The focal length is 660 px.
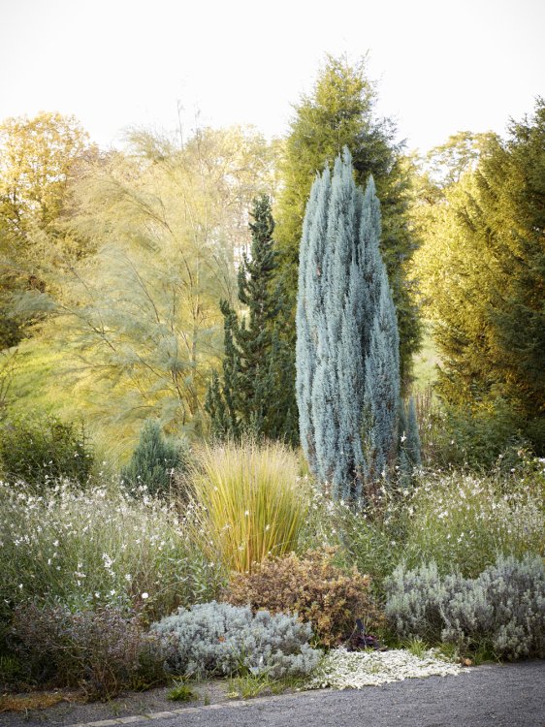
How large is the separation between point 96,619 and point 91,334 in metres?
7.99

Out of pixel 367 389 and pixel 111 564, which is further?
pixel 367 389

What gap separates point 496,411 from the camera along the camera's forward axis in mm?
8219

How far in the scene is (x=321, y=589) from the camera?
401 centimetres

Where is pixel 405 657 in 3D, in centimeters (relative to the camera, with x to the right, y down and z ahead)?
(73, 161, 361)

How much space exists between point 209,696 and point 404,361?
8.12 m

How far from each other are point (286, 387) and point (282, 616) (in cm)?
515

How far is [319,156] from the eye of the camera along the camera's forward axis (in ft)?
33.8

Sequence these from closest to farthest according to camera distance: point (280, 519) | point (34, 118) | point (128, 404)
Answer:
point (280, 519) → point (128, 404) → point (34, 118)

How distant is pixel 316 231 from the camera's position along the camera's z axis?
6.73 m

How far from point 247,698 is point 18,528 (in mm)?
2259

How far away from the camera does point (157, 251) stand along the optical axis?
11773 mm

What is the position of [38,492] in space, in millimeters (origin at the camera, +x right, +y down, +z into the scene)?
(-2395, 1324, 6738)

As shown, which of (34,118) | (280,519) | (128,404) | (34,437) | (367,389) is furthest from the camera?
(34,118)

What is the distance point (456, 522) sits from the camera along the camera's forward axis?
193 inches

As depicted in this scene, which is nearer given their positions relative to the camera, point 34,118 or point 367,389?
point 367,389

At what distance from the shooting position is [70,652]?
3.41 meters

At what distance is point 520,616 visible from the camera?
376 centimetres

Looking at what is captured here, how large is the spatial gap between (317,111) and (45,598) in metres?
8.67

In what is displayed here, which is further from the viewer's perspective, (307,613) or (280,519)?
(280,519)

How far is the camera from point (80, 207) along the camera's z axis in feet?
43.1

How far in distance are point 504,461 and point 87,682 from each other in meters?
5.58

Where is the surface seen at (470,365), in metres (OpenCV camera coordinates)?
(2.83, 0.03, 9.41)
